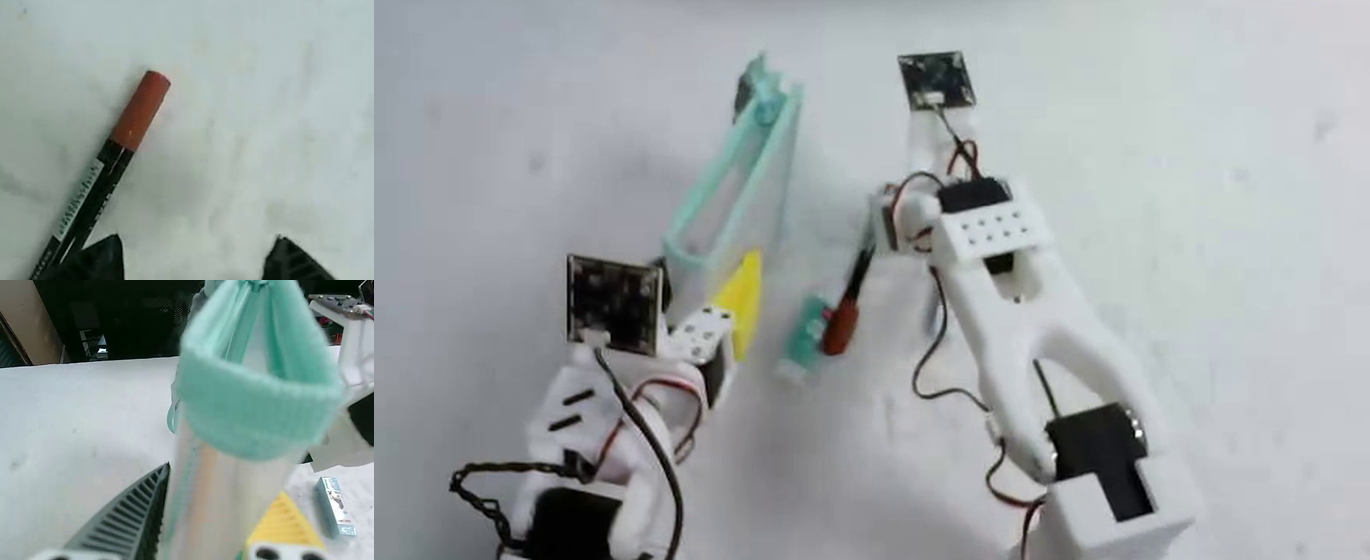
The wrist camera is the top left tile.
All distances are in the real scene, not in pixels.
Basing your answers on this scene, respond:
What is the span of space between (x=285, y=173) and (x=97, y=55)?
0.073m

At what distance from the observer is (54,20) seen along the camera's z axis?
16.9cm

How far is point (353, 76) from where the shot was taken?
0.548ft

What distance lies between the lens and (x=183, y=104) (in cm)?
16.6

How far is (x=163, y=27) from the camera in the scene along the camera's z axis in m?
0.169

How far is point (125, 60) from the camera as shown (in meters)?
0.168

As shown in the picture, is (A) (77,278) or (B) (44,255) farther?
(B) (44,255)

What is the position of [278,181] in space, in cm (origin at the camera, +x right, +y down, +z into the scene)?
(3.0, 1.3, 16.3)

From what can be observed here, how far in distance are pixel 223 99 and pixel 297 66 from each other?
0.026 metres

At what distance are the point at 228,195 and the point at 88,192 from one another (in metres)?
0.045

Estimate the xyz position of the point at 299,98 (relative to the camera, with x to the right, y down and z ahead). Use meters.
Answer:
(0.036, -0.013, 0.166)

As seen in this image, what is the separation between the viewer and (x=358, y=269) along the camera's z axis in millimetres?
160

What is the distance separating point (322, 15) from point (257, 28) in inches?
0.83

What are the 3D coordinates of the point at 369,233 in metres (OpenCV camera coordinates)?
(0.058, 0.030, 0.161)

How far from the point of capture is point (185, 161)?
0.538 feet

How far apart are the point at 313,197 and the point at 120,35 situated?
0.083m

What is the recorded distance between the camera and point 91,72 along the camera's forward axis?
0.549 ft

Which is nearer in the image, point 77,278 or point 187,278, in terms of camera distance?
point 77,278

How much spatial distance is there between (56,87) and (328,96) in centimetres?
8.9

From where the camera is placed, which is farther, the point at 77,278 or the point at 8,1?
the point at 8,1

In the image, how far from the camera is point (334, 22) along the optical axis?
0.555ft
